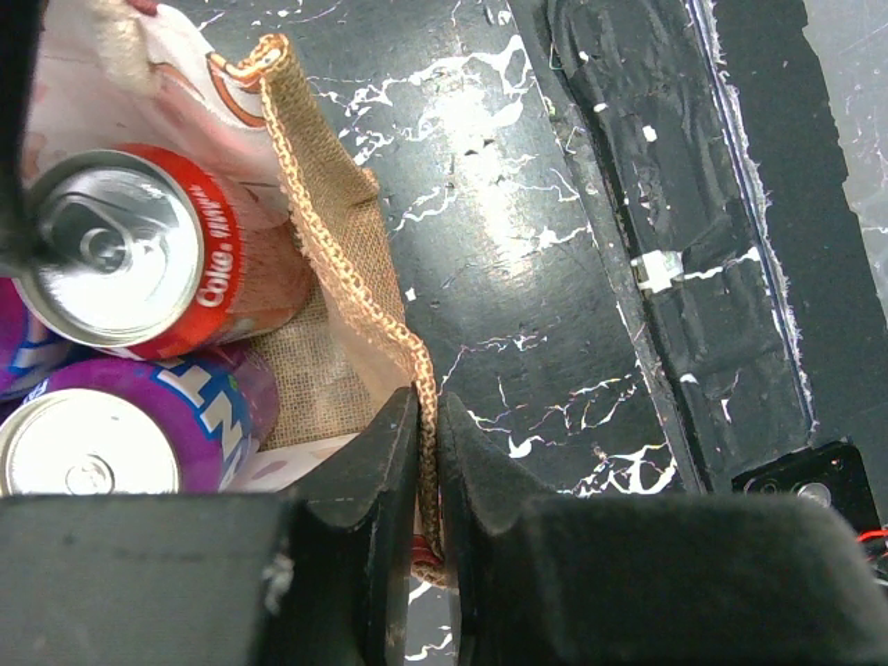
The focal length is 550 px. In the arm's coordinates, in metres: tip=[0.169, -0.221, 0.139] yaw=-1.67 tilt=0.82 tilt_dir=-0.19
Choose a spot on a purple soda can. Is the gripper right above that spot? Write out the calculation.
Purple soda can: pixel (108, 423)
Spot straight below the gripper: (407, 360)
Offset right in the image ≈ -0.090 m
Offset up in the image ≈ -0.007 m
Image right, in the arm's axes = (cos(yaw), sin(yaw)) = (cos(-1.67), sin(-1.67)) = (-0.099, -0.995)
Image up, in the arm's axes = (-sin(yaw), cos(yaw)) = (0.995, -0.099)
Move = offset right · image right + offset up · image up = -0.090 · (-0.099, -0.995) + (-0.007) · (0.995, -0.099) = (0.002, 0.090) m
Target = tip + move = (0.169, -0.221) + (0.002, 0.090) = (0.171, -0.131) m
Length of the move = √(0.002² + 0.090²) = 0.090 m
Lined up (within 0.02 m)? 0.090 ≥ 0.02, so no
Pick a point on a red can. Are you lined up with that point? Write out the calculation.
Red can: pixel (168, 264)
Spot straight below the gripper: (407, 360)
Offset right in the image ≈ -0.068 m
Offset up in the image ≈ 0.037 m
Image right, in the arm's axes = (cos(yaw), sin(yaw)) = (cos(-1.67), sin(-1.67)) = (-0.099, -0.995)
Image up, in the arm's axes = (-sin(yaw), cos(yaw)) = (0.995, -0.099)
Move = offset right · image right + offset up · image up = -0.068 · (-0.099, -0.995) + 0.037 · (0.995, -0.099) = (0.044, 0.064) m
Target = tip + move = (0.169, -0.221) + (0.044, 0.064) = (0.213, -0.157) m
Length of the move = √(0.044² + 0.064²) = 0.078 m
Lined up (within 0.02 m)? 0.078 ≥ 0.02, so no
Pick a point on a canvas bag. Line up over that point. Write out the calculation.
Canvas bag: pixel (128, 72)
Spot straight below the gripper: (407, 360)
Offset right in the image ≈ -0.075 m
Offset up in the image ≈ 0.085 m
Image right, in the arm's axes = (cos(yaw), sin(yaw)) = (cos(-1.67), sin(-1.67)) = (-0.099, -0.995)
Image up, in the arm's axes = (-sin(yaw), cos(yaw)) = (0.995, -0.099)
Move = offset right · image right + offset up · image up = -0.075 · (-0.099, -0.995) + 0.085 · (0.995, -0.099) = (0.092, 0.066) m
Target = tip + move = (0.169, -0.221) + (0.092, 0.066) = (0.261, -0.155) m
Length of the move = √(0.092² + 0.066²) = 0.113 m
Lined up before the move (within 0.02 m)? 0.113 ≥ 0.02, so no
